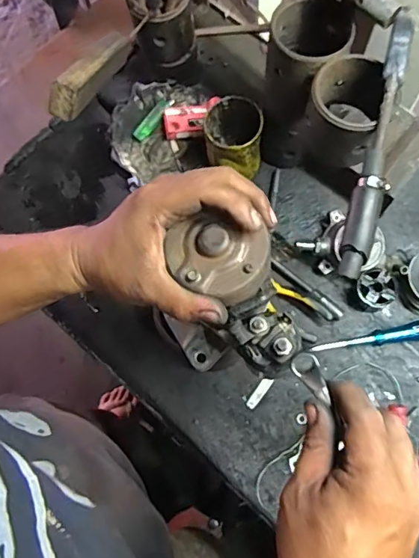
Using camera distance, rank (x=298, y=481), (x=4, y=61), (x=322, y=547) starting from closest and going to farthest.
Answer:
(x=322, y=547)
(x=298, y=481)
(x=4, y=61)

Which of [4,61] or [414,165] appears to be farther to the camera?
[4,61]

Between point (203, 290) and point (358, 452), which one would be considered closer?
point (358, 452)

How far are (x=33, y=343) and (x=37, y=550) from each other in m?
1.21

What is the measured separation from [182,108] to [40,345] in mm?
978

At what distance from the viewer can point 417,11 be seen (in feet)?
2.42

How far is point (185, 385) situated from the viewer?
0.66 metres

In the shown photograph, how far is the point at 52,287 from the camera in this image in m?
0.39

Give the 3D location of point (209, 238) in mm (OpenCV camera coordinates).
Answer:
(0, -29, 341)

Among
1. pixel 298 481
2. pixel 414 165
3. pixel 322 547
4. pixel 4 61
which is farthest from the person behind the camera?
pixel 4 61

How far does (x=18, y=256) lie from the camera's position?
383mm

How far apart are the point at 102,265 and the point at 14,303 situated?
0.305 ft

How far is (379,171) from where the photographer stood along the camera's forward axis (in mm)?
453

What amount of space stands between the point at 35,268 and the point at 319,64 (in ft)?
1.16

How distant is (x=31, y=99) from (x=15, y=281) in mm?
1514

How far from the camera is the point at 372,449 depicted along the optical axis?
28.4 centimetres

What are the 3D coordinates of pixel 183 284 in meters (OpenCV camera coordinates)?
(-0.018, 0.004, 0.342)

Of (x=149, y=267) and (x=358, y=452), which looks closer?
(x=358, y=452)

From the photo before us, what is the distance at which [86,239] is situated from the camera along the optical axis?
379 millimetres

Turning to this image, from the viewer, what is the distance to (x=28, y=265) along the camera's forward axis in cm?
38.0

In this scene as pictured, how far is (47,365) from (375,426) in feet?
4.25

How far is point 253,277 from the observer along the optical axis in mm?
341

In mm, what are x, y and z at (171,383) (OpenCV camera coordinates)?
(-51, 141, 657)
